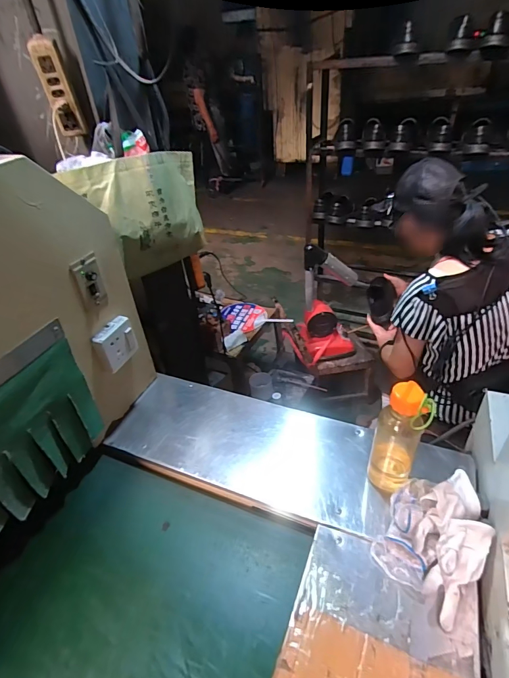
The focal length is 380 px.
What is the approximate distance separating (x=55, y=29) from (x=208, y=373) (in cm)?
108.9

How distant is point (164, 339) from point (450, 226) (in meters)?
0.85

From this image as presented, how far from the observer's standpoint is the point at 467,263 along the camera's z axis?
3.378 feet

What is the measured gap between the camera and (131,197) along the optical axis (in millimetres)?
792

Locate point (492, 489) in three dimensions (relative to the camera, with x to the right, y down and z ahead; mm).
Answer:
(389, 246, 628)

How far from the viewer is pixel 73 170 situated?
0.72 metres

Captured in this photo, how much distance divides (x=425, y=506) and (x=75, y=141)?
1.08 m

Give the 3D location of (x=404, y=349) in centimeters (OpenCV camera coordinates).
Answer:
(45.4, 3.3, 116.7)

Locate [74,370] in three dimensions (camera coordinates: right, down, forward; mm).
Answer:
(-334, 59, 714)

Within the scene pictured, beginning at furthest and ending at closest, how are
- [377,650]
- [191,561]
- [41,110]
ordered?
[41,110]
[191,561]
[377,650]

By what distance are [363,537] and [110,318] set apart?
2.014 ft

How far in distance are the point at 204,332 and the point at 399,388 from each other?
1.01 meters

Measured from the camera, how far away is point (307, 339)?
5.580 feet

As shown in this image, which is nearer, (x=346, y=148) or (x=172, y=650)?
(x=172, y=650)

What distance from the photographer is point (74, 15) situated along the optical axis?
2.295ft

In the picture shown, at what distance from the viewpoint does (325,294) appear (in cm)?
278.2

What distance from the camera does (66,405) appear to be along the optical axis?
708 mm

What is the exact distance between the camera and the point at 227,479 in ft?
2.40

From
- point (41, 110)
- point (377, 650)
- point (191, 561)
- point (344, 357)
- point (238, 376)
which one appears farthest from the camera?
point (344, 357)

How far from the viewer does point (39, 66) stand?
0.78m

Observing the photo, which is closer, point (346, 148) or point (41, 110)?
point (41, 110)

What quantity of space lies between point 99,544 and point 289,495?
0.35 metres

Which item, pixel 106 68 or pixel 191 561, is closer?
pixel 191 561
